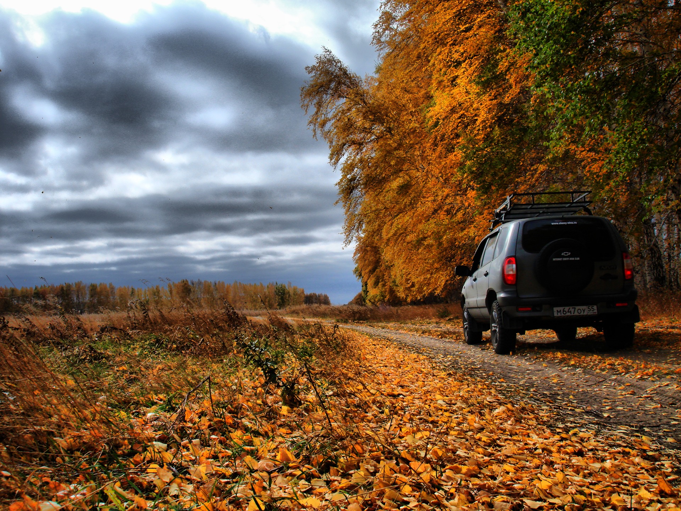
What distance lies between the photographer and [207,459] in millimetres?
2480

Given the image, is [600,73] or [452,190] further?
[452,190]

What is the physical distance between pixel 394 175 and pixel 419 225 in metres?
3.63

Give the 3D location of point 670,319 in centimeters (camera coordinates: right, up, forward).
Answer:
(788, -153, 923)

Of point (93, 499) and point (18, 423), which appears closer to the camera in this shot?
point (93, 499)

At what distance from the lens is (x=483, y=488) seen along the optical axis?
7.20 ft

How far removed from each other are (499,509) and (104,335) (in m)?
8.80

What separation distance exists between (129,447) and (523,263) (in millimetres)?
5860

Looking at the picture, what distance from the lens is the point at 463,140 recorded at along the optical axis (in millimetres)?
12797

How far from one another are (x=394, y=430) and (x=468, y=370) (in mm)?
3117

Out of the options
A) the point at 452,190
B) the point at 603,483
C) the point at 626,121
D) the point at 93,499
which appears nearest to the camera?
the point at 93,499

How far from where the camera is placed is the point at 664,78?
747 centimetres

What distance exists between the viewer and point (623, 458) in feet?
8.92

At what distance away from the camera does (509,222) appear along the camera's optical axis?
6.90m

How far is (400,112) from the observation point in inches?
712

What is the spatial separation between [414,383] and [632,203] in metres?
9.70

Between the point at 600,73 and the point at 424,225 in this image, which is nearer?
the point at 600,73

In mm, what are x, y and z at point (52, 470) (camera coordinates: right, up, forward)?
(-1605, -1198, 2156)

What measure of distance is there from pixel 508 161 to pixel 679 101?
13.7ft

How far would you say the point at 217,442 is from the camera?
8.75 feet

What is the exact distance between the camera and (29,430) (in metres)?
2.45

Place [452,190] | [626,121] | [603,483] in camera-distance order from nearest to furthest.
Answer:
[603,483]
[626,121]
[452,190]

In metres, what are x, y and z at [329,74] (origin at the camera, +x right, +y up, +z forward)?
(-0.52, 8.71, 18.66)
